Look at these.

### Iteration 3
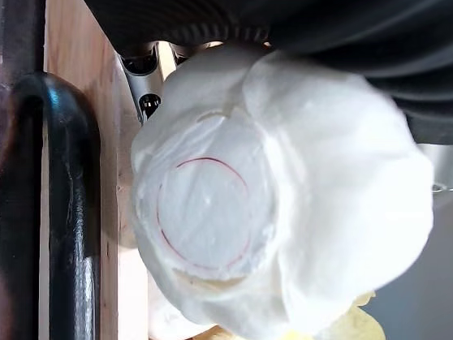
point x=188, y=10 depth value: 62 mm
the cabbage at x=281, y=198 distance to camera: 60 mm
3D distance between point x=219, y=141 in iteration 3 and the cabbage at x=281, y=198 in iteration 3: 21 mm
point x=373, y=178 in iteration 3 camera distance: 56 mm

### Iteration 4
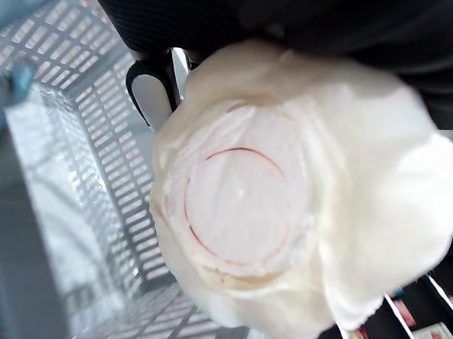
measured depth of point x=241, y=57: 66 mm
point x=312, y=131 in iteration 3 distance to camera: 60 mm
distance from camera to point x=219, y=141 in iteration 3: 63 mm
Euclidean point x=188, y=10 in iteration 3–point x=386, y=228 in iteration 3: 71 mm
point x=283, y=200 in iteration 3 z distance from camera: 60 mm
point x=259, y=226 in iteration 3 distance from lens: 60 mm
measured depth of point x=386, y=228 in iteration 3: 57 mm
